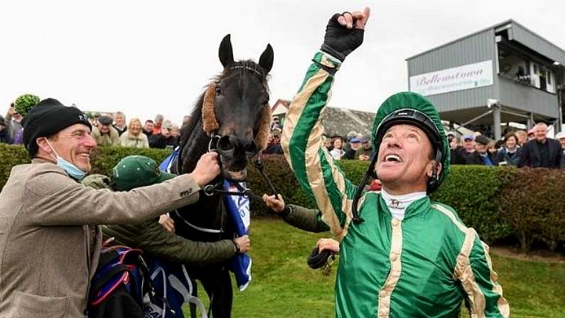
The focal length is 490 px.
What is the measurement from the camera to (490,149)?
9969 millimetres

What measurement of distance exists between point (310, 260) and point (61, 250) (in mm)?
1003

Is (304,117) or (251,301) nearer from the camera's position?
(304,117)

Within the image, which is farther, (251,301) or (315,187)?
(251,301)

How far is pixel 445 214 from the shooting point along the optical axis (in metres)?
1.79

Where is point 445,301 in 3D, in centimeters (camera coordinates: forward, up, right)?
(169, -49, 56)

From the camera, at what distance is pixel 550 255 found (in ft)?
24.4

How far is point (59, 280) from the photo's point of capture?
6.45 ft

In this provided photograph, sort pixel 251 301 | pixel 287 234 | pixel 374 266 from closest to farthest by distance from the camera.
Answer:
pixel 374 266
pixel 251 301
pixel 287 234

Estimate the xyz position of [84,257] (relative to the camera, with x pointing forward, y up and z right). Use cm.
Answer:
(209, -42, -84)

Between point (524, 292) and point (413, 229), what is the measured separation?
5.64 metres

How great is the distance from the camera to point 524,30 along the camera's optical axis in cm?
2080

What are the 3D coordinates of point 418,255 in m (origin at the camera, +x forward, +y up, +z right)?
(1.69, -0.33, 0.47)

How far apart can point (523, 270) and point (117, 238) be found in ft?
20.6

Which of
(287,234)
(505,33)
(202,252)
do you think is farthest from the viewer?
(505,33)

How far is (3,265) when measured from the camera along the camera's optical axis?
1.93 m

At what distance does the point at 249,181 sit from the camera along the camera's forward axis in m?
8.81

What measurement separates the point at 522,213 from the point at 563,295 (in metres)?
1.34

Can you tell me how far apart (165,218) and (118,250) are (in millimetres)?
533

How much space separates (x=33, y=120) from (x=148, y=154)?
6191mm

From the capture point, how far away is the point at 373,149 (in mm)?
2020

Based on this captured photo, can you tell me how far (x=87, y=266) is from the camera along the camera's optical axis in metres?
2.12

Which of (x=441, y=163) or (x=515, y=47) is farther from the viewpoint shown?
(x=515, y=47)
